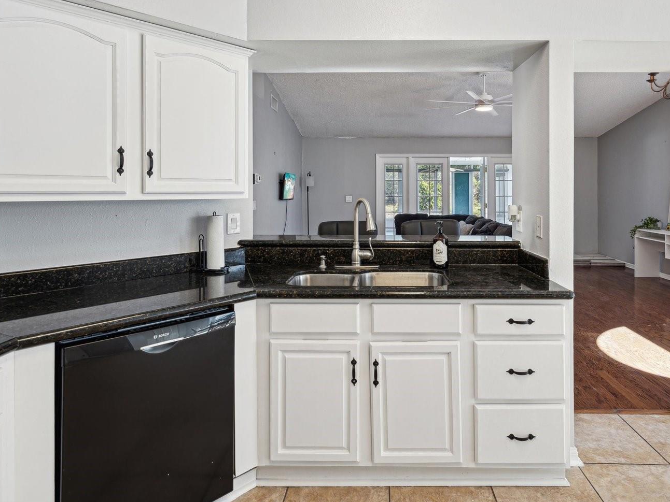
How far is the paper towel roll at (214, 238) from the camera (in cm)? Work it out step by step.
Opposite edges: (215, 212), (215, 271)
True size ≈ 30.5 cm
Size in the image = 271 - 212 = 59 px
Focal length ≈ 470 px
Distance from the camera = focal length × true size / size in the image = 470 × 30.5 / 59 = 243.0 cm
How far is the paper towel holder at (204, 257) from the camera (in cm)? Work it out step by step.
Opposite edges: (198, 235), (228, 272)
True size ≈ 25.5 cm
Size in the image = √((228 - 198)² + (272 - 235)²) = 48 px
Distance from the camera = focal length × true size / size in the image = 470 × 25.5 / 48 = 249.7 cm
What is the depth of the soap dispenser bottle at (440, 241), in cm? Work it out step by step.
Opposite edges: (440, 220), (440, 269)
True size ≈ 27.1 cm
Size in the image = 269 - 220 = 49 px
Distance from the camera = focal length × true size / size in the image = 470 × 27.1 / 49 = 259.9 cm
